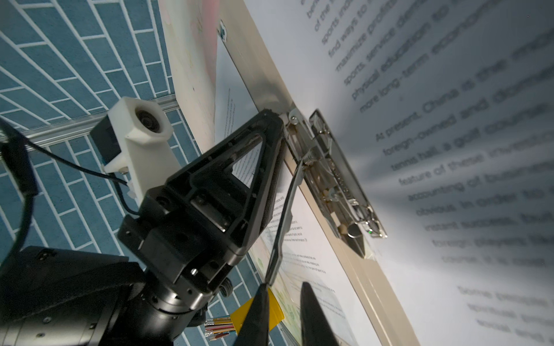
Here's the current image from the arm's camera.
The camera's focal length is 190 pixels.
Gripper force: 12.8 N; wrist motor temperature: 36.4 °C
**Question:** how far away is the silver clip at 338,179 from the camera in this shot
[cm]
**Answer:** approximately 11.2 cm

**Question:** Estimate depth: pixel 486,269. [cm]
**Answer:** approximately 6.8 cm

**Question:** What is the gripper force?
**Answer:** 12.8 N

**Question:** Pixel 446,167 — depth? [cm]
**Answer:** approximately 6.6 cm

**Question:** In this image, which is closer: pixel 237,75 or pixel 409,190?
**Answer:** pixel 409,190

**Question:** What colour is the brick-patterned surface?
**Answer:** Blue, with lighter lines.

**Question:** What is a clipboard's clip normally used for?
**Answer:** Holding papers in place.

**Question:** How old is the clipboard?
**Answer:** Can't tell from a photo.

